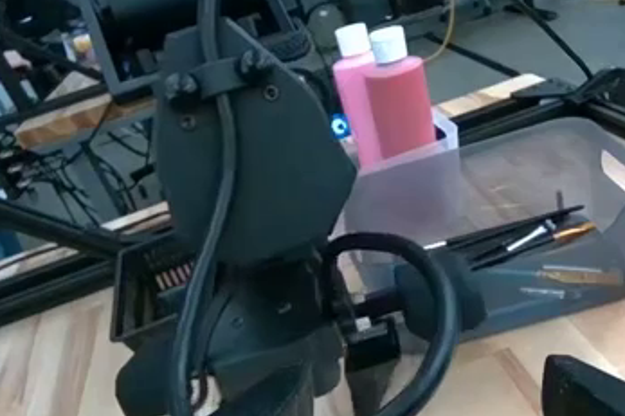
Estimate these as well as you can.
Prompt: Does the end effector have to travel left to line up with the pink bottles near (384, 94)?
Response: Yep

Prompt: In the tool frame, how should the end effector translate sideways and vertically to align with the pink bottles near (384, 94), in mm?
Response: Go 13 mm left and 40 mm up.

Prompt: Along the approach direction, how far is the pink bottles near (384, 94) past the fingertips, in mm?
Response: 406 mm in the pointing direction.

